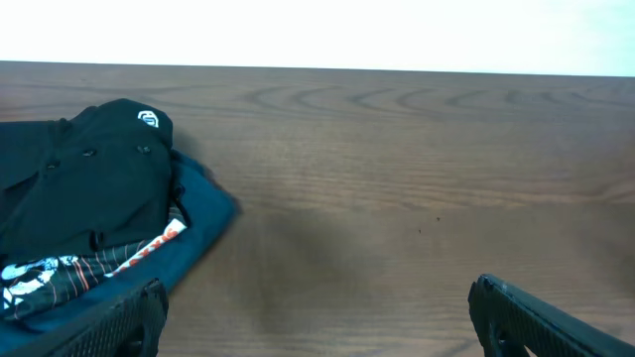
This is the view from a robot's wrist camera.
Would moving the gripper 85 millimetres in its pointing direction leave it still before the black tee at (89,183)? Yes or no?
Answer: yes
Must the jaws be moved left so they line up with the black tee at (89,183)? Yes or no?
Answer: yes
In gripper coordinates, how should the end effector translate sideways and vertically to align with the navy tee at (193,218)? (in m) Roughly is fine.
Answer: left by 0.14 metres, down by 0.12 metres
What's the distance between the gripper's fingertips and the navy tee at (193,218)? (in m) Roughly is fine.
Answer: 0.30 metres
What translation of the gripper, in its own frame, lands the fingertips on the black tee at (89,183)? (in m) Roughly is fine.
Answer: left by 0.22 metres, down by 0.06 metres, forward by 0.20 metres
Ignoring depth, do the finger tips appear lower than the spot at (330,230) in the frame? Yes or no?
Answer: yes
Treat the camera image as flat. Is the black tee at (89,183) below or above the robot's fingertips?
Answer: above
